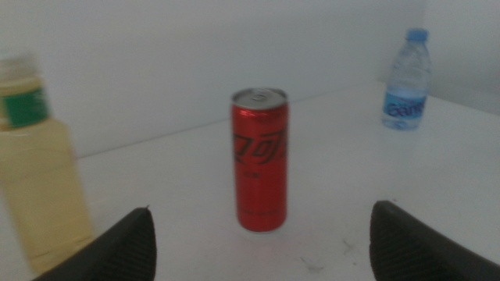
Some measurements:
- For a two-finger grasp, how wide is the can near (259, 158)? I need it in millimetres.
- Around 51 millimetres across.
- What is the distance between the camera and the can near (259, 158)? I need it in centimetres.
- Roughly 32.2 centimetres.
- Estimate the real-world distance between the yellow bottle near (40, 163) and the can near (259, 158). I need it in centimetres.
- I'd say 18.3 centimetres.
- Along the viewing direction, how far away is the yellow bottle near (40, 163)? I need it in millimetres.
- Looks like 292 millimetres.
